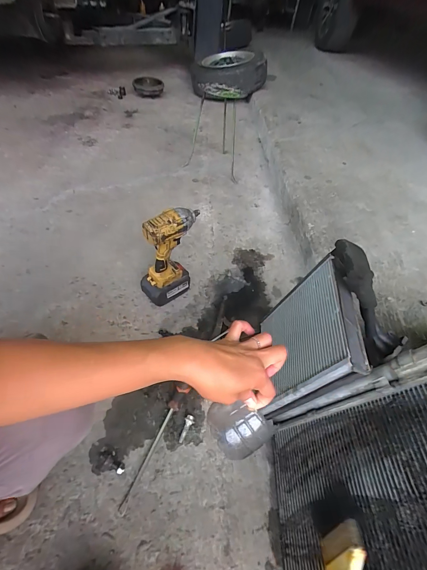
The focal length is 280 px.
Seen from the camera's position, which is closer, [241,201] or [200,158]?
[241,201]

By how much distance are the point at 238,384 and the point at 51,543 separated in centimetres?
45.5

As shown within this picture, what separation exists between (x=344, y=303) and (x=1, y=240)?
95.5 cm

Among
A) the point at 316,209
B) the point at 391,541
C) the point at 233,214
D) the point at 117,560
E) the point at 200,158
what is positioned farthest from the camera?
the point at 200,158

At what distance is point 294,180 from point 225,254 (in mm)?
522

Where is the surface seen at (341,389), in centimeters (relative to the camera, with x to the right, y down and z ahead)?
(21.8, 17.8, 47.5)

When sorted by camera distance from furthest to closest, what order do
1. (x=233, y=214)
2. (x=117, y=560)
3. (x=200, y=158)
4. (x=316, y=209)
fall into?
(x=200, y=158) → (x=233, y=214) → (x=316, y=209) → (x=117, y=560)

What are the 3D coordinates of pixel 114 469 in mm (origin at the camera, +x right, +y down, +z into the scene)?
(-185, 347, 520)

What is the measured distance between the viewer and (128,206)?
3.468 ft

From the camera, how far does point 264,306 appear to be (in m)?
0.832

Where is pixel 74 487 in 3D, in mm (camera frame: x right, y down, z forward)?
(-249, 363, 497)

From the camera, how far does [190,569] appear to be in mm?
449

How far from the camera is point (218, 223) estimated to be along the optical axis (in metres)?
1.071

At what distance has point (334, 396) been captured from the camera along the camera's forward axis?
48.6 centimetres

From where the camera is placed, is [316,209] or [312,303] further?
[316,209]

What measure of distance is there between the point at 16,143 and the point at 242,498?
1.496 m

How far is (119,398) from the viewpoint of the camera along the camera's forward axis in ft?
1.989

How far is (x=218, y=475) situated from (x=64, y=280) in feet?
2.060

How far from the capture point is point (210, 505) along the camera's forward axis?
1.650ft

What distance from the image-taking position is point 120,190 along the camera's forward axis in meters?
1.151

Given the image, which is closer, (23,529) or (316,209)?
(23,529)

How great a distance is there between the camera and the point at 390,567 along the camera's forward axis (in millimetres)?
336

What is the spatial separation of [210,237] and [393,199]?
745mm
